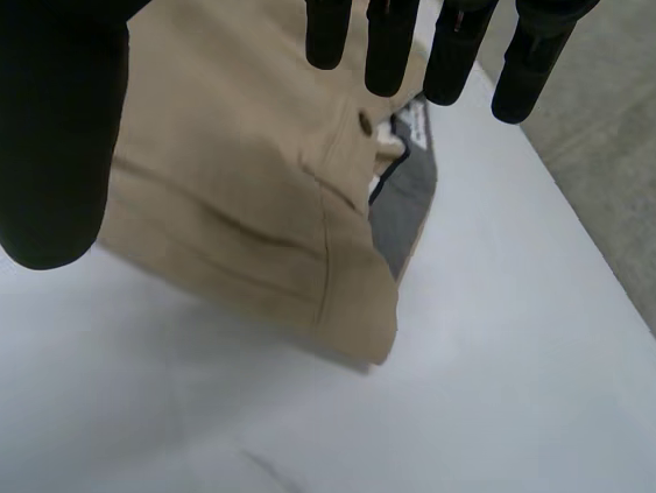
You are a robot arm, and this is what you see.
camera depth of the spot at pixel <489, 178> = 476 millimetres
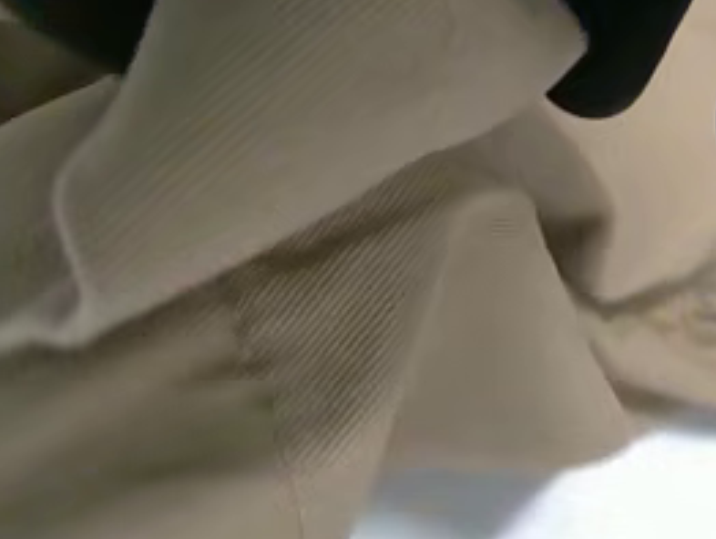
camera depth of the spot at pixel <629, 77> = 144 millimetres
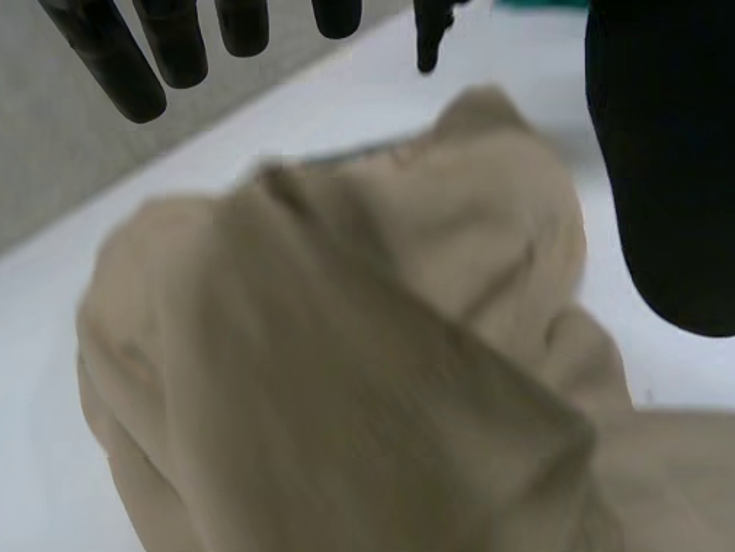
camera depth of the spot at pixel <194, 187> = 623 millimetres
